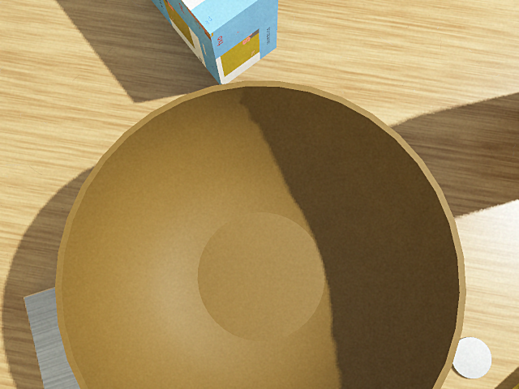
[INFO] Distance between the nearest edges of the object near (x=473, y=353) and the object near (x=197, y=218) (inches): 1.9 inches
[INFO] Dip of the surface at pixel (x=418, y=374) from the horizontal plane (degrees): 73°
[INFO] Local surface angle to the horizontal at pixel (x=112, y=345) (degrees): 63°
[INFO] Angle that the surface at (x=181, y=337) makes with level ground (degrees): 37°
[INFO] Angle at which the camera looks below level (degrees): 79°
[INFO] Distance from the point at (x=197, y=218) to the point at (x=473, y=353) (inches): 7.0 inches
